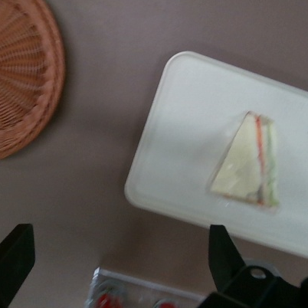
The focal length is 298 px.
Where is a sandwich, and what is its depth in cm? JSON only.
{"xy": [253, 163], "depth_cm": 48.6}
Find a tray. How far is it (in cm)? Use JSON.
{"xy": [190, 113], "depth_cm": 47.3}
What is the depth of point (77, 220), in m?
0.52
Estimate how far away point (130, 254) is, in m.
0.53
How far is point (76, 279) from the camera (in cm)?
54.0
